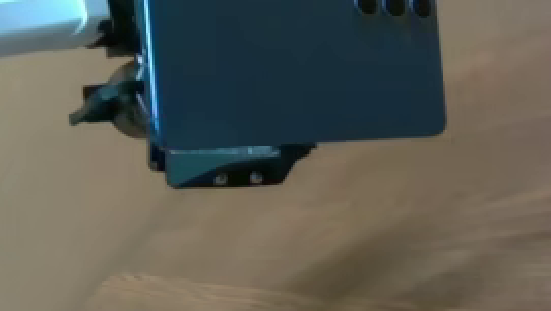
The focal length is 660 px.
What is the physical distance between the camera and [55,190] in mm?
916

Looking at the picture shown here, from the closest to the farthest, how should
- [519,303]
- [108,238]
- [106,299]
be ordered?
[519,303]
[106,299]
[108,238]

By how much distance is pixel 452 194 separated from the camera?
58.5 cm

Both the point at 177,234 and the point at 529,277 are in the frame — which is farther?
the point at 177,234

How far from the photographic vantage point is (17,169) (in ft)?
2.90

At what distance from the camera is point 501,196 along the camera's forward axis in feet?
1.77

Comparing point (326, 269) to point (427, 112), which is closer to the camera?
point (427, 112)

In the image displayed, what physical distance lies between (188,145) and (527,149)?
0.38m

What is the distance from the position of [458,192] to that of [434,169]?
0.211 feet

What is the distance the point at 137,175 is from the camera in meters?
0.99

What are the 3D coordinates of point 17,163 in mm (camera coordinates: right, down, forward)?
(-363, 10, 884)

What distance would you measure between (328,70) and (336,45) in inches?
0.49

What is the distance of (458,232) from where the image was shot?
20.84 inches

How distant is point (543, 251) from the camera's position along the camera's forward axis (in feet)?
1.50

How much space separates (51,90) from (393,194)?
51.9 centimetres

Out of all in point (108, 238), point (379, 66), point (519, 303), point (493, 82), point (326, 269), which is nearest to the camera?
point (379, 66)

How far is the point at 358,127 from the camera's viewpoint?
31.2 cm

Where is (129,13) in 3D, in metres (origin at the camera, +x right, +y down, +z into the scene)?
(-0.091, -0.088, 0.403)

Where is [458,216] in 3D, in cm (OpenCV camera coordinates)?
(13.8, 4.8, 54.9)

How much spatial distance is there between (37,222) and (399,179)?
1.693 feet

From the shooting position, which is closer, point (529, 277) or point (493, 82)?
point (529, 277)

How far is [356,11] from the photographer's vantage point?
0.32 meters

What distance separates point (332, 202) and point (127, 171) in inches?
15.39
